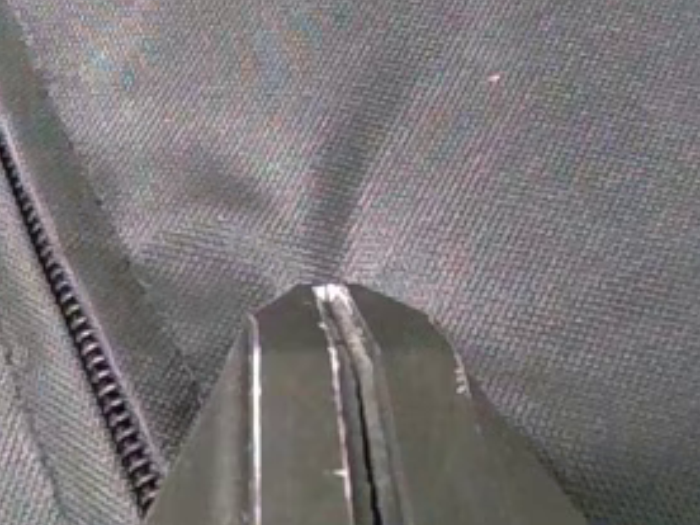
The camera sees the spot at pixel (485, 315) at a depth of 10 cm.
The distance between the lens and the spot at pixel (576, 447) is 10 cm.
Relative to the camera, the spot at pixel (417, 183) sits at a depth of 11 cm.
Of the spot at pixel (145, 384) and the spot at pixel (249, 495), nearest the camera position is the spot at pixel (249, 495).
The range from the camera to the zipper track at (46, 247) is 11 cm.
